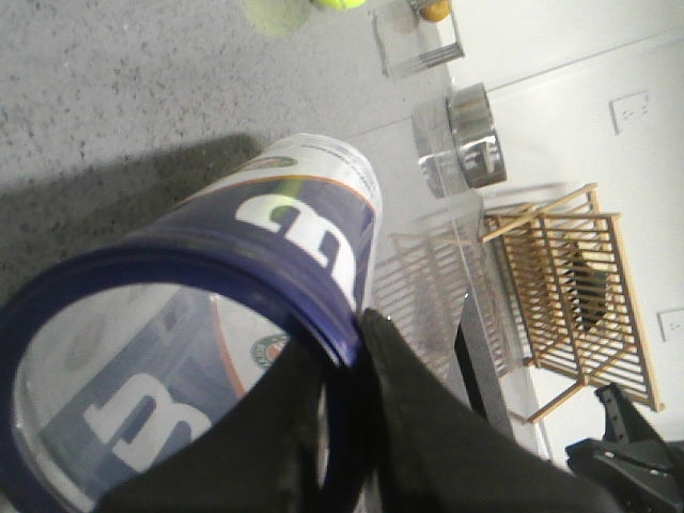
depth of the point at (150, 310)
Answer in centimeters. 15.7 cm.
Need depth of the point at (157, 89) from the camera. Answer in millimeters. 235 mm.
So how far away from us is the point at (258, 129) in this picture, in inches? 12.4 in.
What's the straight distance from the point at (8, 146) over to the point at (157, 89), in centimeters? 8.5 cm.
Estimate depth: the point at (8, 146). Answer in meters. 0.162 m.
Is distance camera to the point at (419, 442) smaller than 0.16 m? Yep.
